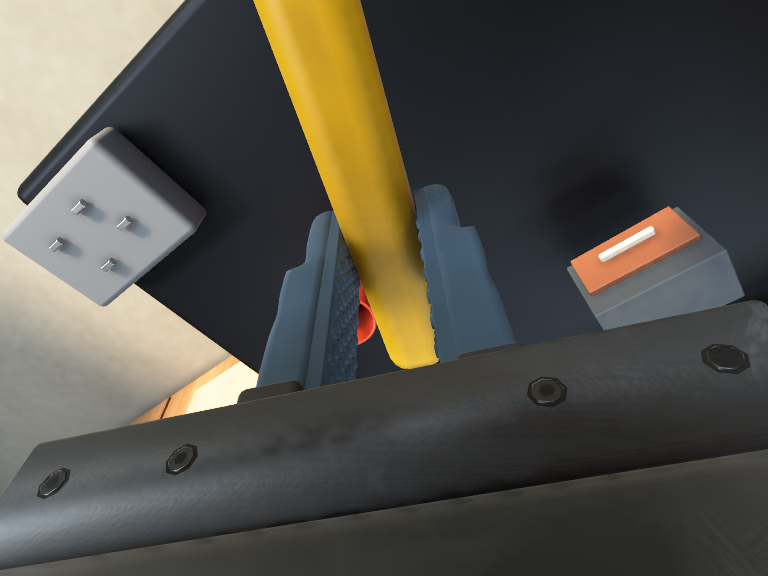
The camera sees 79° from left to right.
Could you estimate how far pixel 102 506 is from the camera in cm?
6.3

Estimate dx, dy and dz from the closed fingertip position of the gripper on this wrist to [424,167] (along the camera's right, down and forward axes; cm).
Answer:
(4.5, -11.4, 37.3)

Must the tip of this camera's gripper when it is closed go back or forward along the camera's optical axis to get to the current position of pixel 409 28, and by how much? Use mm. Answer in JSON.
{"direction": "forward", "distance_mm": 292}

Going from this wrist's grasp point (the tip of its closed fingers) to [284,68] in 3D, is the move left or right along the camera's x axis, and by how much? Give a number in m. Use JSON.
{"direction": "left", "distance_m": 0.023}

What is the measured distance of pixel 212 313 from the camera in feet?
2.112

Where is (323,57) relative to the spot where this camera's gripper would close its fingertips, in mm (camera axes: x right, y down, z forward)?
(-14, -30, -50)

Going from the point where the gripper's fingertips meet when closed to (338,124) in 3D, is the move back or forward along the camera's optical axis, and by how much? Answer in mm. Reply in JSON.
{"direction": "back", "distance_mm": 41}

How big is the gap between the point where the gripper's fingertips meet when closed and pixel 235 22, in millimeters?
391

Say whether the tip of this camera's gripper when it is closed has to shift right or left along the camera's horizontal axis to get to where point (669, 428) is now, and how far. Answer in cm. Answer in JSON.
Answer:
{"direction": "right", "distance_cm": 3.0}

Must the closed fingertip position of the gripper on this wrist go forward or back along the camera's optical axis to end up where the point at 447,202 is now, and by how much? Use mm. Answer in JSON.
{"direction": "back", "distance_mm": 20}

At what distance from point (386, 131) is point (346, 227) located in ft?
0.092

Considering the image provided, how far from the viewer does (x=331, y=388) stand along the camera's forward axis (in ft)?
0.226

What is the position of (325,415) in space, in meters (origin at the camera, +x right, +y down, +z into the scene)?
(-0.008, 0.018, 0.065)

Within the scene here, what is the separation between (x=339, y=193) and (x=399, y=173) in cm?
1.6

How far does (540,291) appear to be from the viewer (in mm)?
631

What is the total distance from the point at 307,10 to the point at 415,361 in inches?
4.14

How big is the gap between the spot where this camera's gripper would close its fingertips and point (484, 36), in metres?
0.381

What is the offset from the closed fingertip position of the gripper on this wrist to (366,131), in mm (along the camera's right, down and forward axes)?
(-5, -17, -39)

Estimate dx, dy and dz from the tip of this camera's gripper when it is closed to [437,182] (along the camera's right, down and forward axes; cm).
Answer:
(6.0, -10.0, 38.4)

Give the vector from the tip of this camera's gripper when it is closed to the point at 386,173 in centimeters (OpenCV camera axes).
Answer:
(0.0, -0.9, -3.3)
